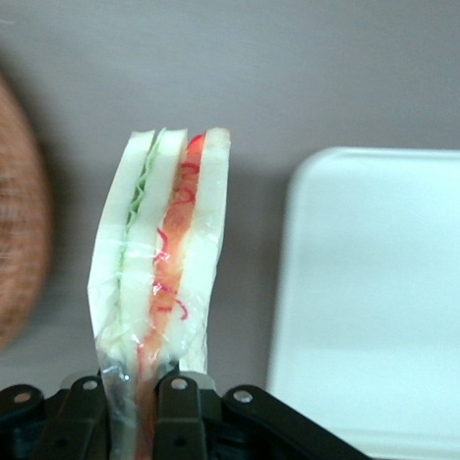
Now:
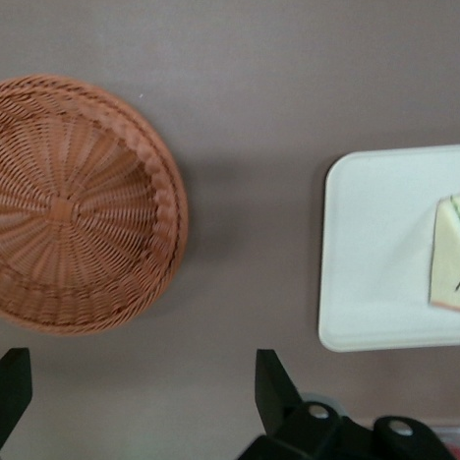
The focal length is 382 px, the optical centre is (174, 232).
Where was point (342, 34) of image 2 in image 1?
out of view
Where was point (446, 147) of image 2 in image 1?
out of view
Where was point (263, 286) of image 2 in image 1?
hidden
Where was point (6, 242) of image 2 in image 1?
out of view
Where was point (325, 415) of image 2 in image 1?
on the gripper
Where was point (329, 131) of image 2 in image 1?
[299, 107]
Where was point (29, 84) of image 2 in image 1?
out of view
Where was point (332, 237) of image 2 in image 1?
[293, 278]
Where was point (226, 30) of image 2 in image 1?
out of view
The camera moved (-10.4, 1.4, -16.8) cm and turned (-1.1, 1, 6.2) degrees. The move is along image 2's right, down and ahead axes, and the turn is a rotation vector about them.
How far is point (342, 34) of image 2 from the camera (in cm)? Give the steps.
In image 1: out of view, so can't triangulate
Estimated depth ≈ 40.2 cm
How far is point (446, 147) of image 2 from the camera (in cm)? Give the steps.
In image 1: out of view, so can't triangulate
Estimated depth ≈ 43.4 cm
